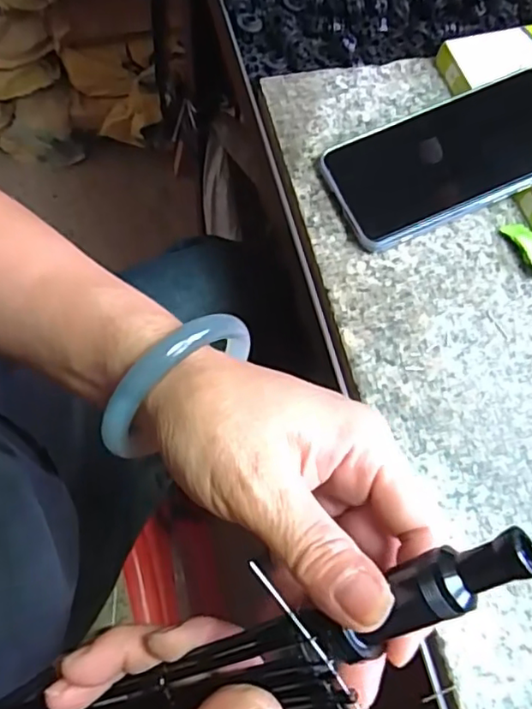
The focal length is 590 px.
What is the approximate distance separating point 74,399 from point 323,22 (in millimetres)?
340

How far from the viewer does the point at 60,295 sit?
0.24 metres

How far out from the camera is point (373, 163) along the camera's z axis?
13.82 inches

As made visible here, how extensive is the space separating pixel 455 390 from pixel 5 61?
116.9cm

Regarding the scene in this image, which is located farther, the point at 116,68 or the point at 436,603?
the point at 116,68

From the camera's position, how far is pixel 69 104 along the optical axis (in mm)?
1203

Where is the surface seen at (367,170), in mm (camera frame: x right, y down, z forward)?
(62, -114, 350)

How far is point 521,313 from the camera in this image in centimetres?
33.4

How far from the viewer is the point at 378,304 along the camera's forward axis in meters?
0.33

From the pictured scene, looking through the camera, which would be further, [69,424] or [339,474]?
[69,424]

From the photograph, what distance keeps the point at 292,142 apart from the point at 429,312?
14.2cm

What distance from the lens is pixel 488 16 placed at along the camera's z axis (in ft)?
1.39

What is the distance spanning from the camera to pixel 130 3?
987 millimetres

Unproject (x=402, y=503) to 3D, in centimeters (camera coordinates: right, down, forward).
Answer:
(4.5, 4.8, 19.4)

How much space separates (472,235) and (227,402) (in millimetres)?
227

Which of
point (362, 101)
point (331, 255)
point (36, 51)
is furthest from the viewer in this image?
point (36, 51)

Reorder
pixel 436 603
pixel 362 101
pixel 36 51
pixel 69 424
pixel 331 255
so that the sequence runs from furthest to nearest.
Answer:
pixel 36 51, pixel 69 424, pixel 362 101, pixel 331 255, pixel 436 603

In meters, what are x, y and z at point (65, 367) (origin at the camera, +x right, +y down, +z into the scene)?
(-0.082, 0.004, 0.245)

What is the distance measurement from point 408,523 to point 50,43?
1.19m

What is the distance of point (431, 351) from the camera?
1.056ft

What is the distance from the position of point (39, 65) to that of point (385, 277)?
3.608 ft

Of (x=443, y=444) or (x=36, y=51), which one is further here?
(x=36, y=51)

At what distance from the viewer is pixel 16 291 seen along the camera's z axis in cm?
23.9
